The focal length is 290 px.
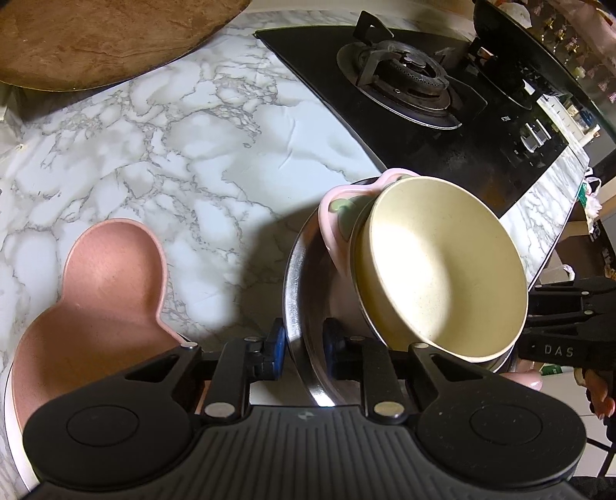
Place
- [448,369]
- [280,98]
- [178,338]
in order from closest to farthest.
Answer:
[448,369] < [178,338] < [280,98]

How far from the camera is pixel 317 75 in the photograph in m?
0.31

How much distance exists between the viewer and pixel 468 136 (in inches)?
13.02

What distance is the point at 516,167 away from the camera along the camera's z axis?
13.34 inches

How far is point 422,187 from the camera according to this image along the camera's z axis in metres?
0.15

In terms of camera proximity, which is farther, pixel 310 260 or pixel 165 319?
pixel 165 319

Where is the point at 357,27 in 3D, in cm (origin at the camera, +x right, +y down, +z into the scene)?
(8.2, -35.8, 33.9)

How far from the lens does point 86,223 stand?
0.19 meters

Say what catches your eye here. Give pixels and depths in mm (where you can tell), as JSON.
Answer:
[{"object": "round wooden board", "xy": [96, 34]}, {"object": "pink bowl", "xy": [330, 219], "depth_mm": 144}, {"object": "cream bowl", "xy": [439, 277], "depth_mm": 175}, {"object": "black gas hob", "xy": [423, 89], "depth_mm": 303}, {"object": "steel plate", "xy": [294, 277], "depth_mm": 146}, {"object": "flat pink mouse-shaped plate", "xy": [96, 292], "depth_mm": 138}]

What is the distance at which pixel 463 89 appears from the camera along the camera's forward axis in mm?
285

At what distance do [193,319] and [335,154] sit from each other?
19.7 centimetres

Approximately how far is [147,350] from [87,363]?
51 mm

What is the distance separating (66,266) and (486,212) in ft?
0.85

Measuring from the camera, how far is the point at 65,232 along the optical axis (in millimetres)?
185

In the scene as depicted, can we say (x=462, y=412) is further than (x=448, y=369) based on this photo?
No

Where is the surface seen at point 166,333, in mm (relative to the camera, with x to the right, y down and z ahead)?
(-68, 38, 128)

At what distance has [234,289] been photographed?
0.20 meters

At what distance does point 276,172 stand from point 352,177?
0.236 feet
